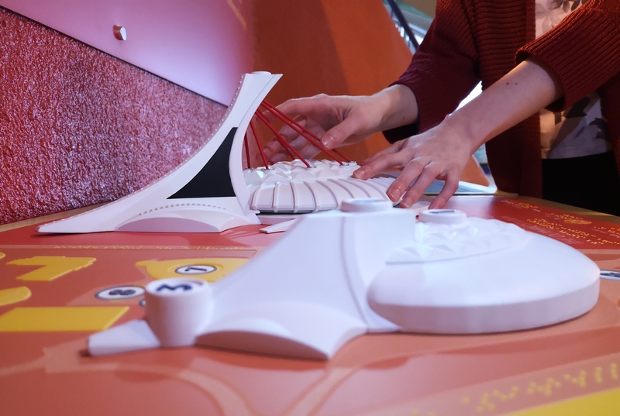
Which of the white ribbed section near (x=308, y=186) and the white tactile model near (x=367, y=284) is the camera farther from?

the white ribbed section

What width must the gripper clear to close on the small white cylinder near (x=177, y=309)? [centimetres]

about 5 centimetres

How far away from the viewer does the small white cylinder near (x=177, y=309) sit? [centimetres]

about 37 centimetres

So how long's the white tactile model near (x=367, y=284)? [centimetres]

about 34 centimetres

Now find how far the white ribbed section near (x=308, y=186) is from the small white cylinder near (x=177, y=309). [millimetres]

about 363 millimetres

